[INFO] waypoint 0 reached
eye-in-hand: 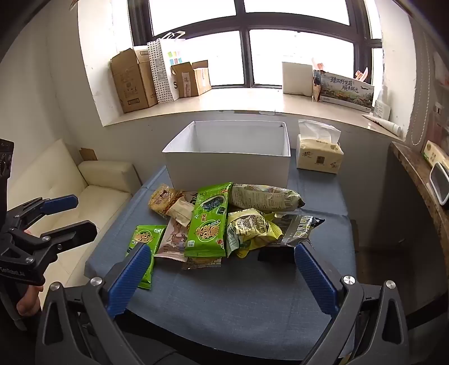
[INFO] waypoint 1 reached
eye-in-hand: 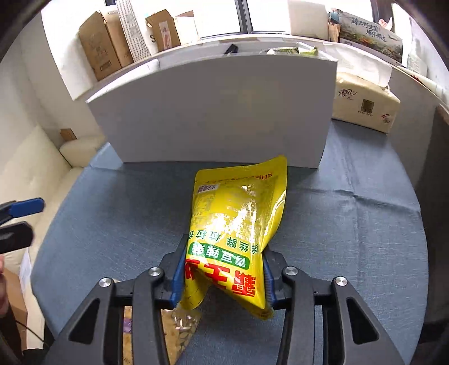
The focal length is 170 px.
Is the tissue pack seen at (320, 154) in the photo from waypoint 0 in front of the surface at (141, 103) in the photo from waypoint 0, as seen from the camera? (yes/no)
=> yes
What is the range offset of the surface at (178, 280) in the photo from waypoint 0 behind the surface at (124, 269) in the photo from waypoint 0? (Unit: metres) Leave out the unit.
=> 0.199
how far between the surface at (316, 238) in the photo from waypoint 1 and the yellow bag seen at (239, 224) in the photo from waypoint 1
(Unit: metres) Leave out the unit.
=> 0.076
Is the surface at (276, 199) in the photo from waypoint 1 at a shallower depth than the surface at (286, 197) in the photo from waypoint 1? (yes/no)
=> yes
